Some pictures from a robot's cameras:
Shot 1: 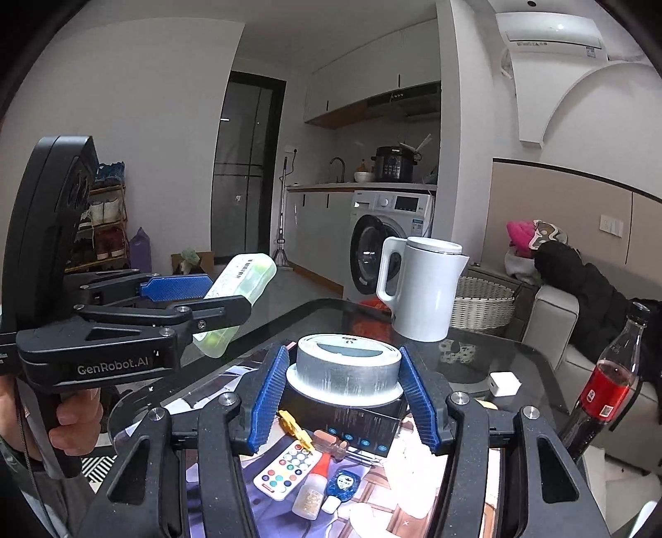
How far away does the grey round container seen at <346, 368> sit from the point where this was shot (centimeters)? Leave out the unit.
9
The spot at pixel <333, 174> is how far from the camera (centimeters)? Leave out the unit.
266
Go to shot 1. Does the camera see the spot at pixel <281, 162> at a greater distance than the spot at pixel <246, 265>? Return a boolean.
True
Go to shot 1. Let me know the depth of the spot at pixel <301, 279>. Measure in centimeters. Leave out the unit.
239
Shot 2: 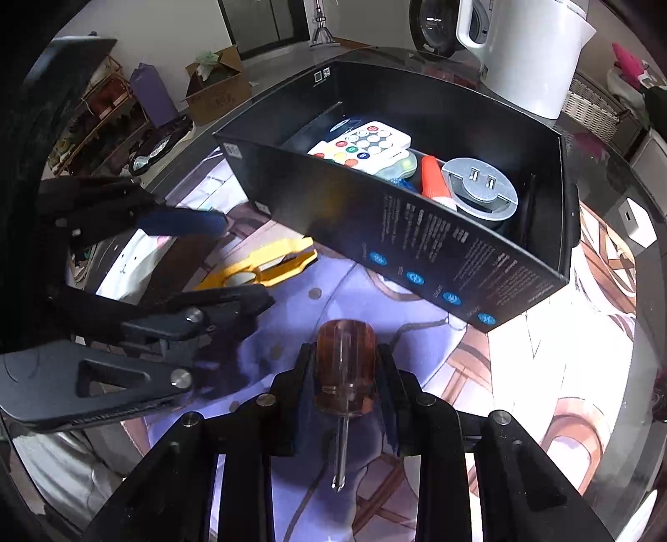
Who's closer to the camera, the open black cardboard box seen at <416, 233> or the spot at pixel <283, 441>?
spot at pixel <283, 441>
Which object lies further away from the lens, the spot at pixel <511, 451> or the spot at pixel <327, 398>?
spot at pixel <327, 398>
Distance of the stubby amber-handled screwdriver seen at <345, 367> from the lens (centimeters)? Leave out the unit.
10
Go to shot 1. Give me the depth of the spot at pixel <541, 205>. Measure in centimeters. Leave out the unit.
116
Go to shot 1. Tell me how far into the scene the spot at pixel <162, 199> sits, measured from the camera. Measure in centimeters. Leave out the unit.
137
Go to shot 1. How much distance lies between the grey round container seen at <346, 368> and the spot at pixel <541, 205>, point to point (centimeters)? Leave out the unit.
172
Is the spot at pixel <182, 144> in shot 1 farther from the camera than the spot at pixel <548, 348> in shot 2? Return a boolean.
True
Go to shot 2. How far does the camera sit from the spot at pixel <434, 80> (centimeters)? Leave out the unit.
12
